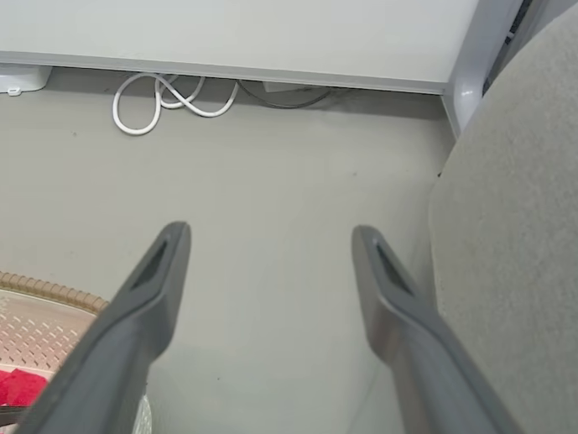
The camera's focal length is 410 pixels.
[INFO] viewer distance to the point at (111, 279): 469 mm
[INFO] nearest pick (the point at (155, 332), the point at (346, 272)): The point at (155, 332)
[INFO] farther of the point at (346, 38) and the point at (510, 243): The point at (346, 38)
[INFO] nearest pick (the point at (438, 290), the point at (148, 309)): The point at (148, 309)
